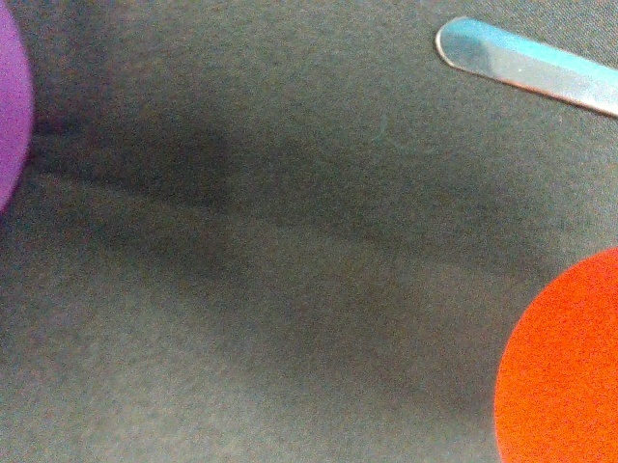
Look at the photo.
* **depth reading for the point at (183, 414):** 6.1 inches
* **measured distance the point at (244, 207) to the point at (190, 330):** 1.4 inches
* **distance camera to the point at (244, 207):** 6.1 inches
* **estimated depth of the point at (190, 330):** 6.1 inches
* **3D distance between the point at (476, 127) and the point at (263, 67):** 2.3 inches
* **range the point at (118, 313) to the point at (396, 31):** 4.1 inches
